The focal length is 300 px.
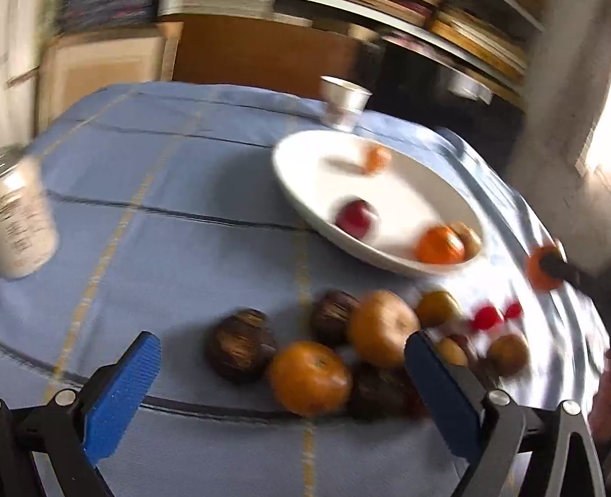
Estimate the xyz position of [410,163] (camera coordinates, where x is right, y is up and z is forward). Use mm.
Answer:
(155, 124, 410)

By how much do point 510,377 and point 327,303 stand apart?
0.17m

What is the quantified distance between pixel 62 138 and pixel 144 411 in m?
0.36

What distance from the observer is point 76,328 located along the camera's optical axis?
15.1 cm

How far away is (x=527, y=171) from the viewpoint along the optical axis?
1318 millimetres

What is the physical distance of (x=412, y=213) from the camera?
35.3 cm

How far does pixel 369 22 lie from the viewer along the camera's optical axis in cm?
110.2

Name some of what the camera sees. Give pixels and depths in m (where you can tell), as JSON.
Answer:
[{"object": "drink can", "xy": [14, 218]}, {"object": "bowl", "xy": [287, 165], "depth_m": 0.301}]

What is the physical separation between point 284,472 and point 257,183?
27.1 cm

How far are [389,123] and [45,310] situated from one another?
2.206 ft

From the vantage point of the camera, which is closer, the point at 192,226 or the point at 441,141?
the point at 192,226

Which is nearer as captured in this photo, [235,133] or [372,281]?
[372,281]

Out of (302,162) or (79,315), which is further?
(302,162)

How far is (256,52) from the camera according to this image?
3.476 ft

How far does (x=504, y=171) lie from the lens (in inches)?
57.42

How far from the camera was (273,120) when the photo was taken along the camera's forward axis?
469 millimetres

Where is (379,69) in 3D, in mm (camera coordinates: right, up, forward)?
(331, 759, 1094)

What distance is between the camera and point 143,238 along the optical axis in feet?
0.73
